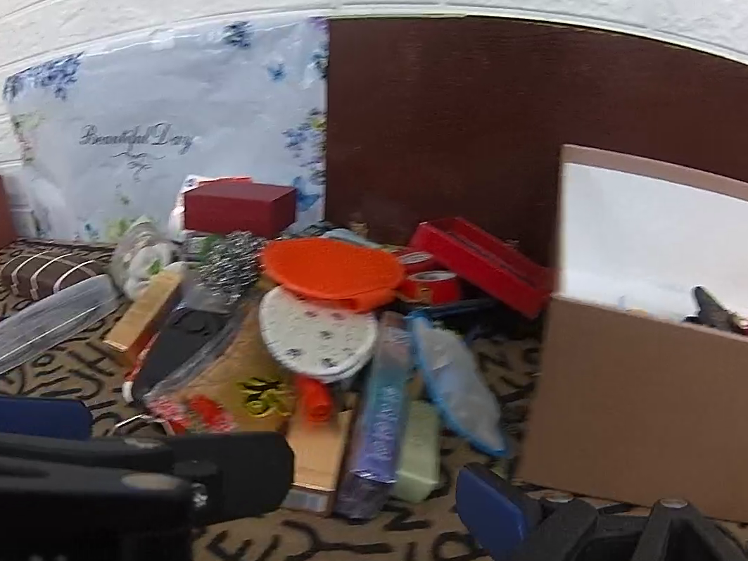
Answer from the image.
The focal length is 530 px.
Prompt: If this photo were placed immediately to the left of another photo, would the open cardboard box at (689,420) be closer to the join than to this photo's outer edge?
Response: yes

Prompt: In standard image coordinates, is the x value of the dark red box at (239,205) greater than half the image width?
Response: no

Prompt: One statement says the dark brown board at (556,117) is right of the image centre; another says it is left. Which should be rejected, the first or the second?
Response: the second

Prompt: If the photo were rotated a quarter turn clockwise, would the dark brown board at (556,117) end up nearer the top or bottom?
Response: bottom

